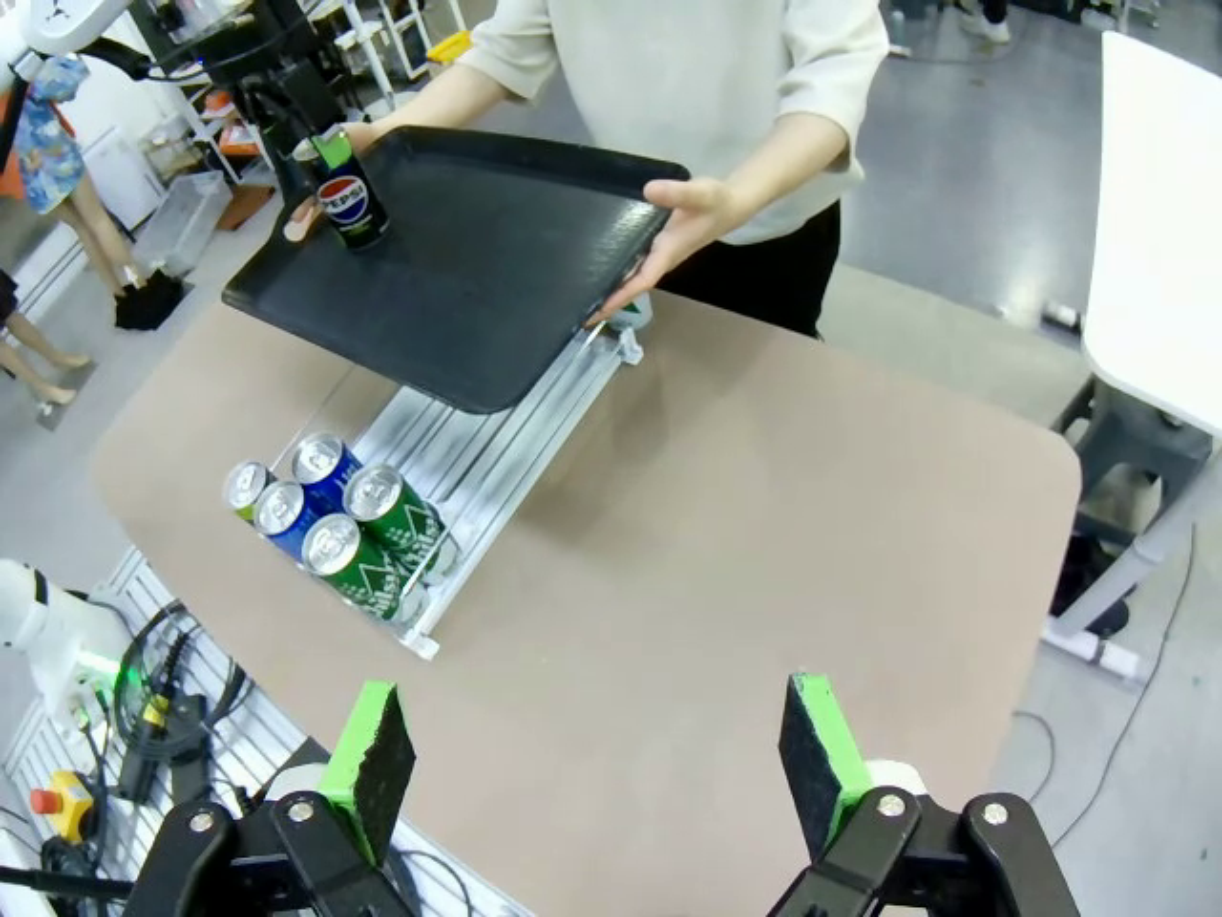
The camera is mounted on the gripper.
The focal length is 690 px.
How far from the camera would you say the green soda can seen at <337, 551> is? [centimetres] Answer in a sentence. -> It's roughly 49.4 centimeters from the lens.
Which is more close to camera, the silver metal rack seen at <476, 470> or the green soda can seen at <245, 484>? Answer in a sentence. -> The green soda can is closer to the camera.
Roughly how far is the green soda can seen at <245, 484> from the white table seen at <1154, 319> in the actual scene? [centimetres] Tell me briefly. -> Approximately 101.1 centimeters.
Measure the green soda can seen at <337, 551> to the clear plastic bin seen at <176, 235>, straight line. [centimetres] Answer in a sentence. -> They're about 298.5 centimeters apart.
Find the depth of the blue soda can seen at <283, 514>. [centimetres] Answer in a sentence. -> Its depth is about 52.4 centimeters.
